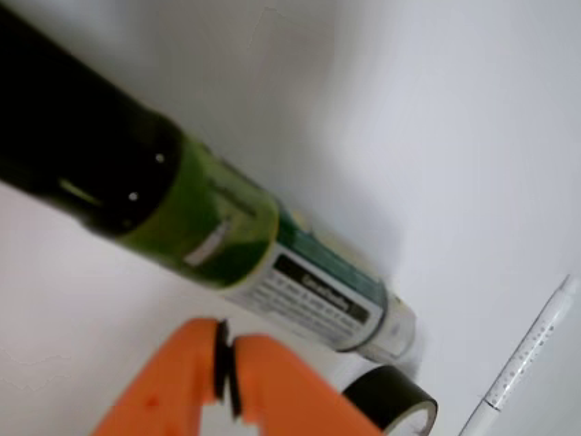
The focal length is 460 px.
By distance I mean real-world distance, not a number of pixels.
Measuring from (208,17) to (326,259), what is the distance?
4.6cm

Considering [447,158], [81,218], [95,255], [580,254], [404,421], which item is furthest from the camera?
[580,254]

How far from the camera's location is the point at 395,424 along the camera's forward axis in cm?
15.2

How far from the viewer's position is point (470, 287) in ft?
0.630

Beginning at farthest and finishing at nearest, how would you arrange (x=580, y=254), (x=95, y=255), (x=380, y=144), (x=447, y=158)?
(x=580, y=254) → (x=447, y=158) → (x=380, y=144) → (x=95, y=255)

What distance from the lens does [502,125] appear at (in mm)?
149

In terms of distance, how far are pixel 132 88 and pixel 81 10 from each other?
12 mm

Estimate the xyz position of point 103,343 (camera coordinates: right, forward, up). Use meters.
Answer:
(-0.035, 0.086, -0.024)

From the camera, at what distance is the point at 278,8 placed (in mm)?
80

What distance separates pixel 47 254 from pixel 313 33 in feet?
0.196

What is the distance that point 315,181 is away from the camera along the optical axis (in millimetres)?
104

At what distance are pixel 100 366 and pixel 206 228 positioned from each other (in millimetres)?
44

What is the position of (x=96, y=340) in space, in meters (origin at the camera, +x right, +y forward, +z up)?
(-0.036, 0.085, -0.023)

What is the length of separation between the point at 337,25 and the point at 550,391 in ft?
1.374

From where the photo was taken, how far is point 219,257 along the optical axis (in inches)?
2.67

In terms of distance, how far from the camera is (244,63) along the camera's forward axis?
0.261 feet

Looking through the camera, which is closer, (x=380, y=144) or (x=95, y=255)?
(x=95, y=255)

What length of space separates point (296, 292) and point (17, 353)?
4.8 centimetres

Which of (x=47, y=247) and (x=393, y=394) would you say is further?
(x=393, y=394)

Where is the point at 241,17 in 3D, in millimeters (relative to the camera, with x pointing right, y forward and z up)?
(-8, 76, 33)

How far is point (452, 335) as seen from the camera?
0.203 metres

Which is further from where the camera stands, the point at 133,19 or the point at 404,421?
the point at 404,421

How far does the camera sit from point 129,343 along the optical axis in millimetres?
90
